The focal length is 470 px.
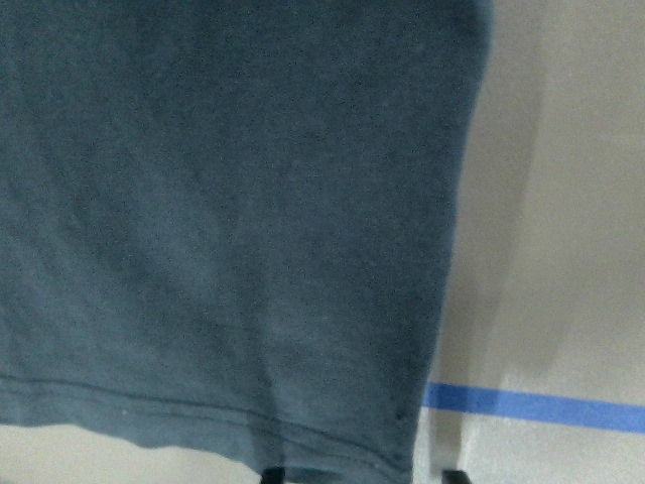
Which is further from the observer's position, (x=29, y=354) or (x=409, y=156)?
(x=29, y=354)

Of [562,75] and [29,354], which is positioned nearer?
[562,75]

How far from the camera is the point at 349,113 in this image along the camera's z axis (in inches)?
4.26

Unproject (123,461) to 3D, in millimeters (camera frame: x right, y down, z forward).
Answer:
(-74, 82, 172)

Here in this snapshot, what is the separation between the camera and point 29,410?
0.17 m

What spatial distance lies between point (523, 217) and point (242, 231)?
72mm

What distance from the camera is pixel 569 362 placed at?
13.0 centimetres

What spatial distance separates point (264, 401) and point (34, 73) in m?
0.11

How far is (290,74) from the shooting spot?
107 millimetres

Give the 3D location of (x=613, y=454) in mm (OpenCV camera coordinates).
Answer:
(88, 65, 140)

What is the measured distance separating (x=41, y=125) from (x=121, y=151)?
0.88 inches

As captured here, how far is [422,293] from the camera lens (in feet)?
0.40

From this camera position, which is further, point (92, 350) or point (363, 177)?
point (92, 350)

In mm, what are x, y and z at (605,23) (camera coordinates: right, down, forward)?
(59, -45, 97)

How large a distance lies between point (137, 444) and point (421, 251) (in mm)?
123

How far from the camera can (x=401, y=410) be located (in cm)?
13.5

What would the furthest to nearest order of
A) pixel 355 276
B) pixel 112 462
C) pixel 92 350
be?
pixel 112 462, pixel 92 350, pixel 355 276

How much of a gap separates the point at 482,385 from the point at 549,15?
98 millimetres

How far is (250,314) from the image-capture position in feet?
0.44

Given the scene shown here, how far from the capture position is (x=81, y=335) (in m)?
0.15

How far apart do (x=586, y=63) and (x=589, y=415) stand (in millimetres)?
99

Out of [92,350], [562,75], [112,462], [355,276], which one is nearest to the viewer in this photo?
[562,75]

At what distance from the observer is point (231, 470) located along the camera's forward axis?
0.17 meters
